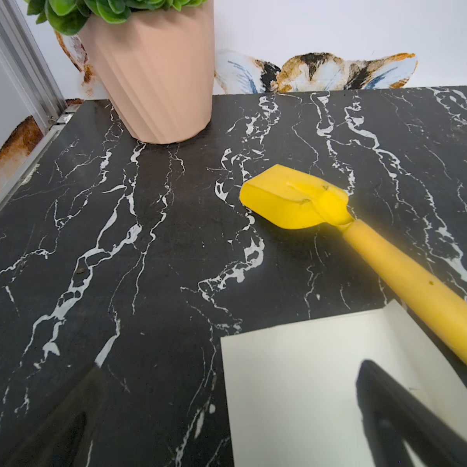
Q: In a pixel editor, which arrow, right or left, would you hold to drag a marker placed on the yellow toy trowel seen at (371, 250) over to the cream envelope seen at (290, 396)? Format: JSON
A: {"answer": "left"}
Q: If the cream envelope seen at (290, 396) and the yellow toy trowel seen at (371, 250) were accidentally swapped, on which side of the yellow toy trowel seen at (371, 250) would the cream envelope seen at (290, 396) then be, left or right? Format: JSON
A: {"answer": "right"}
